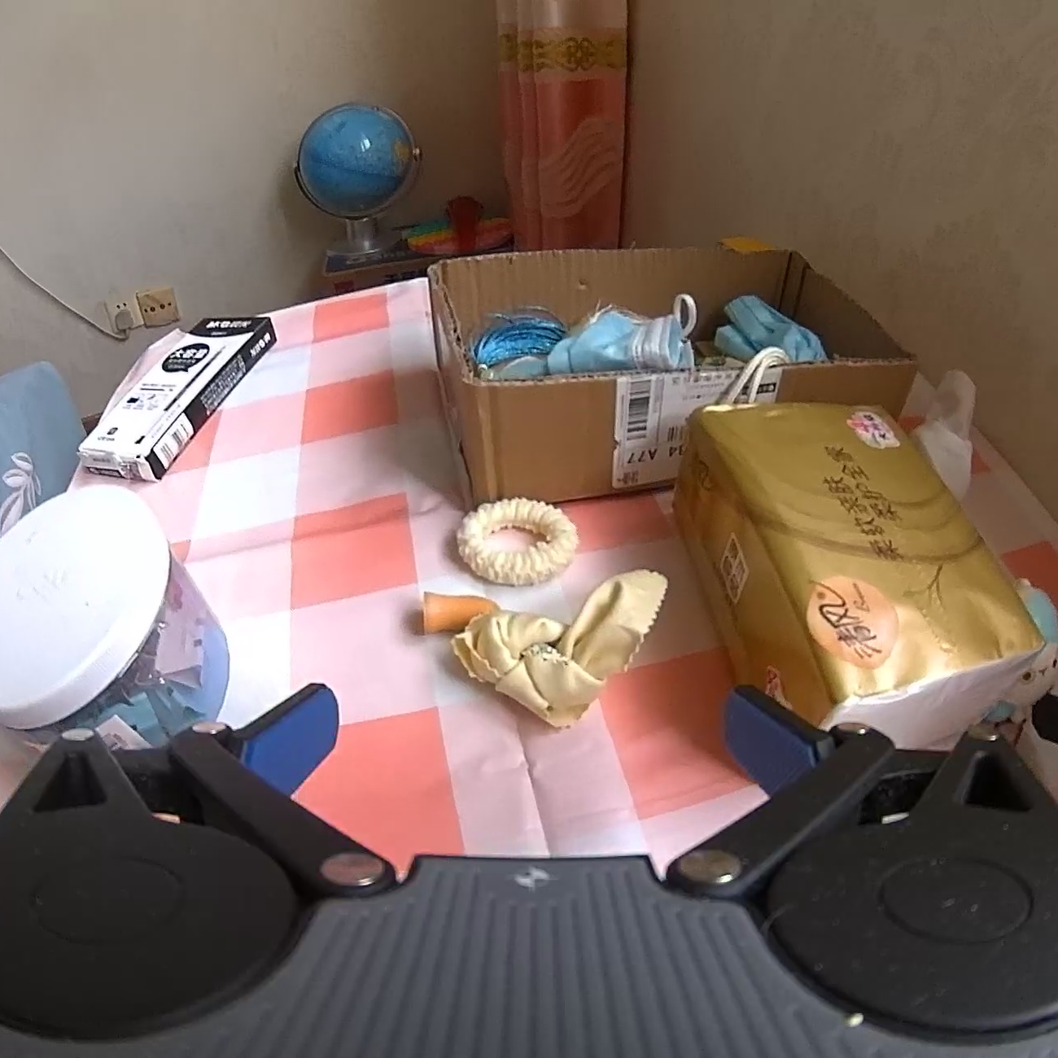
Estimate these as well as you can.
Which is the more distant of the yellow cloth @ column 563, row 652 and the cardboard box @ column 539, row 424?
The cardboard box
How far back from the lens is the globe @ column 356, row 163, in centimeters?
82.5 cm
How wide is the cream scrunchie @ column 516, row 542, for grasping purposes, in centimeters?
4.9 cm
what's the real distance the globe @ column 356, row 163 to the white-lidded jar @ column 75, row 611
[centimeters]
94.9 cm
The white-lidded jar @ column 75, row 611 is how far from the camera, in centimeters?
15.2 cm
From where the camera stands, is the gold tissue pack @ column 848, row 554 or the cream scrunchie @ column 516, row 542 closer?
The gold tissue pack
